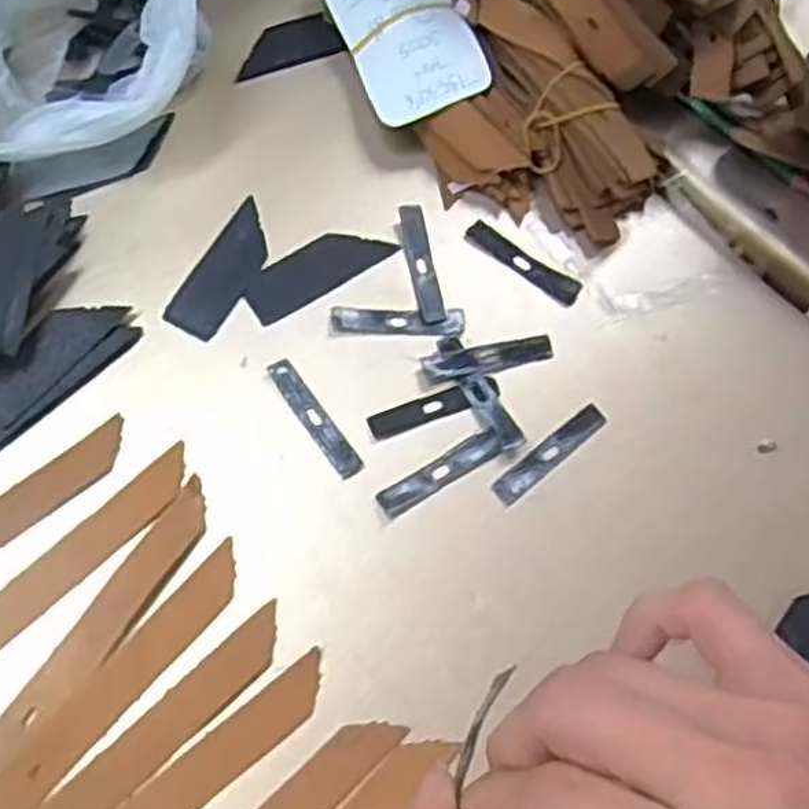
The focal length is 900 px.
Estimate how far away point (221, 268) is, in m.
0.368
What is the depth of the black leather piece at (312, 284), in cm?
37.2
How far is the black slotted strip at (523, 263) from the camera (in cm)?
37.7
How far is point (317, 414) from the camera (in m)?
0.345
